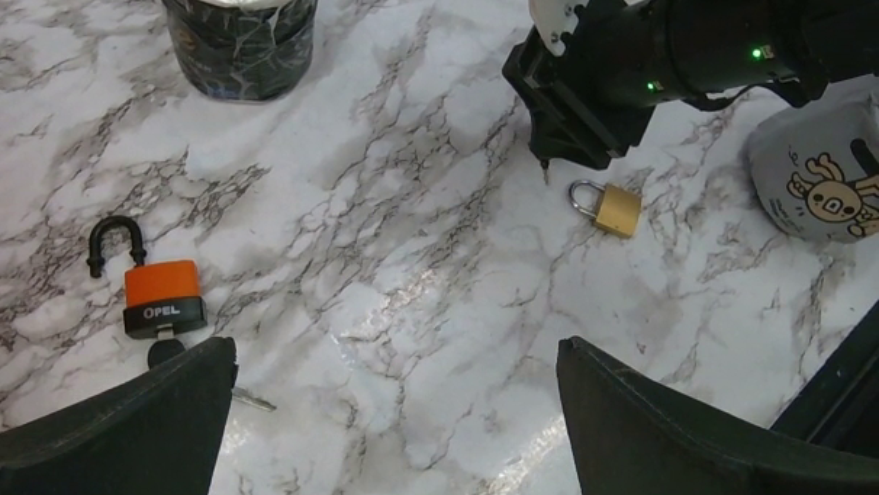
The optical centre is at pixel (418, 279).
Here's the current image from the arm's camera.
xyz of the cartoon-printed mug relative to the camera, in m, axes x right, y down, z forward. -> (0.294, -0.092, 0.419)
